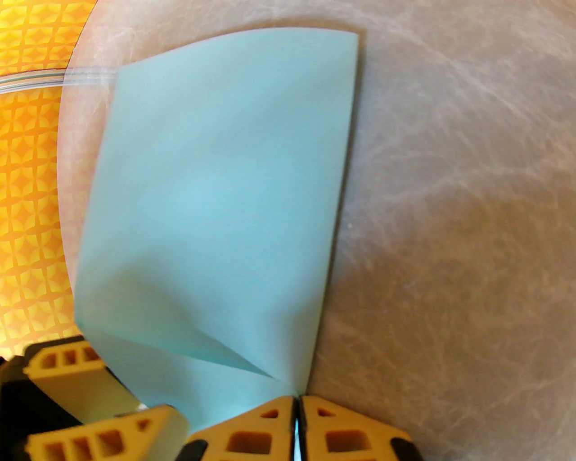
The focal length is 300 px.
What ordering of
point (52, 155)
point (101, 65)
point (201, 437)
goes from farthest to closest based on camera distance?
point (52, 155) > point (101, 65) > point (201, 437)

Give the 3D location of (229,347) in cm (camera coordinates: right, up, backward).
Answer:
(-2.0, -3.2, -9.2)

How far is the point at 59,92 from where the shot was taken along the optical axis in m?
0.452

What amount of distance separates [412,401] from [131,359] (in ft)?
0.327

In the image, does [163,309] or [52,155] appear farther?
[52,155]

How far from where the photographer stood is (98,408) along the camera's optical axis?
98 mm

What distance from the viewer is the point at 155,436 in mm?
73

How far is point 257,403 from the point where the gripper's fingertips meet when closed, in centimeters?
1.5

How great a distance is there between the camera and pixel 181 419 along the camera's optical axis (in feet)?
0.293

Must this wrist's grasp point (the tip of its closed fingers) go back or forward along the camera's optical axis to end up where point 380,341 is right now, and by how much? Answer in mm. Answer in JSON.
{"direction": "back", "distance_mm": 22}

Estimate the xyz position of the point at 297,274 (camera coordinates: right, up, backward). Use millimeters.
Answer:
(2, -7, -77)

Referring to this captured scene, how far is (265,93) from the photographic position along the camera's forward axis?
0.069m

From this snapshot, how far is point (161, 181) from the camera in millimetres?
95

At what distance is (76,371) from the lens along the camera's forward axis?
88 mm

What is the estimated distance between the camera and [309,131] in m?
0.066

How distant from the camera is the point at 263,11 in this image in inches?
2.76

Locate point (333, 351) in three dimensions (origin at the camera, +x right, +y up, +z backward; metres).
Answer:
(0.012, -0.028, -0.078)

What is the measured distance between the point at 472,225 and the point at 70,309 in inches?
28.88

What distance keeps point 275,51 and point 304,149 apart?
3.0 centimetres

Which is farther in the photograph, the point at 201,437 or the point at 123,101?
the point at 123,101

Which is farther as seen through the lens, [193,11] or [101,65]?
[101,65]

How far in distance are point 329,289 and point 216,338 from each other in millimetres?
43

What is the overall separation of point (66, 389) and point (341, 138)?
13.5 cm

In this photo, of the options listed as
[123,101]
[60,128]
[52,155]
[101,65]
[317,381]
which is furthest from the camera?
[52,155]

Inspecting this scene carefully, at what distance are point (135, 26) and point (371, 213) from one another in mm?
193

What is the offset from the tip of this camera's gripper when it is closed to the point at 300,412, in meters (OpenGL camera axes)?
(0.001, 0.001, 0.011)

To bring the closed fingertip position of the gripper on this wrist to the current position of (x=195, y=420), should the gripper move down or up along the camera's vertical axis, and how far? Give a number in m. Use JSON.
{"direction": "down", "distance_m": 0.019}
